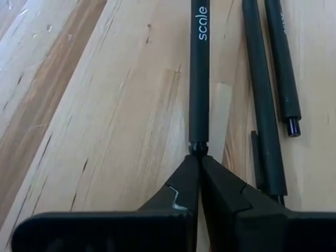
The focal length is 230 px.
To line the gripper up with the printed pen at [198, 77], it needs to move 2 millimetres left.
In the tool frame, the up-or-down offset from the tool line to the printed pen at [198, 77] is 40 millimetres up.
The gripper's remaining advance to be level with the printed pen at [198, 77] is 20 millimetres.
